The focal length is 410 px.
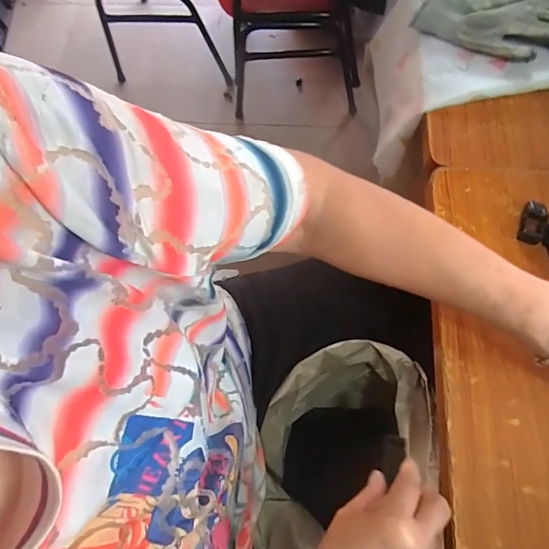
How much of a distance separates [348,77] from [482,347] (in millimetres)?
907

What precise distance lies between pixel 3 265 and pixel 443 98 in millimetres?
501

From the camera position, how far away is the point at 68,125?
186 millimetres

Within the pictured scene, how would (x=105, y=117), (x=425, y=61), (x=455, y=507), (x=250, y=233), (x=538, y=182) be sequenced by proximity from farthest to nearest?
1. (x=425, y=61)
2. (x=538, y=182)
3. (x=455, y=507)
4. (x=250, y=233)
5. (x=105, y=117)

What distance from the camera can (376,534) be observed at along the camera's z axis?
12.60 inches

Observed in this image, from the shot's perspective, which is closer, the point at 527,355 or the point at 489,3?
the point at 527,355

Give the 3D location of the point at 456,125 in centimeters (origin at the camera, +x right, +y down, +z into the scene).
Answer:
(22.3, -18.3, 48.0)

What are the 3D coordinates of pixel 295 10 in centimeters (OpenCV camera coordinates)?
(5.2, -60.3, 91.4)

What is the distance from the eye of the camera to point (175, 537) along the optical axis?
26.5 centimetres

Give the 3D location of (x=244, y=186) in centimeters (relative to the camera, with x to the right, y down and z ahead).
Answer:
(-1.7, -5.6, 25.9)

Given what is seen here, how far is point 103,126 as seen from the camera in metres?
0.200

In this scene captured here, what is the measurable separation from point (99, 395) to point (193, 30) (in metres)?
1.103

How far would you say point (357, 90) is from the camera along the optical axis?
1087 millimetres

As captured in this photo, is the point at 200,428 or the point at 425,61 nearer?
the point at 200,428

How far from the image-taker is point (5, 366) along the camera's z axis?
185 mm

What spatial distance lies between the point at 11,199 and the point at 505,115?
0.523 meters

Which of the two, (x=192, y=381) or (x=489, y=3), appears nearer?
(x=192, y=381)

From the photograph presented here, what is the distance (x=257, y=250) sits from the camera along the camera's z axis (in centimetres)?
30.2

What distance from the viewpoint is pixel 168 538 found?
261 mm

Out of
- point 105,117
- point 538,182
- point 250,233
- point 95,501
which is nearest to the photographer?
point 105,117

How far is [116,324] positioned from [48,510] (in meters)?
0.087

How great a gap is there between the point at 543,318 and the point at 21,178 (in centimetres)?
35.0

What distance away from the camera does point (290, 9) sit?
0.912m
